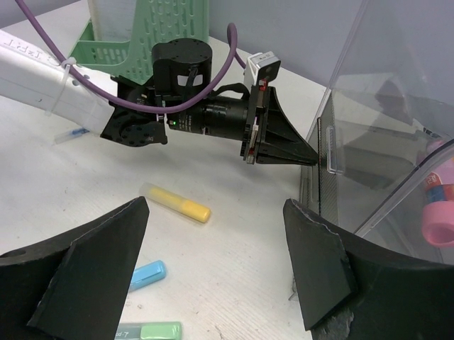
If the robot must leave behind whichever item appears nearer the bottom of the photo, which of the green highlighter seen at (163, 329) or the blue highlighter seen at (150, 273) does it take?
A: the green highlighter B: the blue highlighter
B
Suppose a hand presses on the camera-view left side of the green highlighter seen at (163, 329) and shoves it sideways; will the green highlighter seen at (163, 329) go away from the gripper or toward the gripper?
A: away from the gripper B: toward the gripper
B
Which way should the camera pan to push the blue highlighter seen at (150, 273) out of the frame as quickly as possible: right or left?
A: left B: right
B
